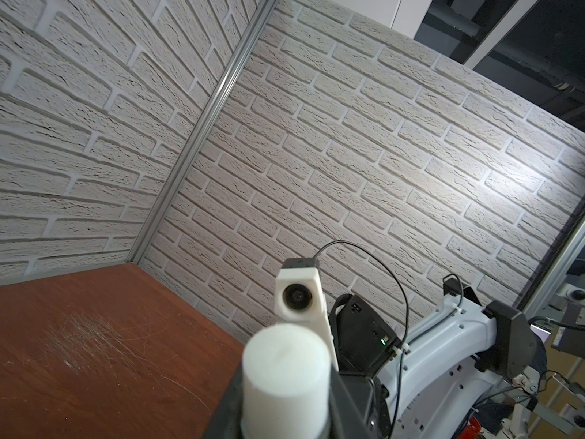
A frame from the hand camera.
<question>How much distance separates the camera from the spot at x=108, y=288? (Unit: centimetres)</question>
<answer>57.7 cm</answer>
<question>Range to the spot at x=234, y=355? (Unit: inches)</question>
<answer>24.8 in</answer>
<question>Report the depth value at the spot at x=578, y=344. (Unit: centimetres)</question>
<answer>65.4 cm</answer>
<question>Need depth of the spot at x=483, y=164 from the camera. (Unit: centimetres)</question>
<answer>69.1 cm</answer>
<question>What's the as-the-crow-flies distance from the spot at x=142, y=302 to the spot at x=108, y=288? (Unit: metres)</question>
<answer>0.082 m</answer>
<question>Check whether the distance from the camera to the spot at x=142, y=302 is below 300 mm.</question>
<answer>no</answer>
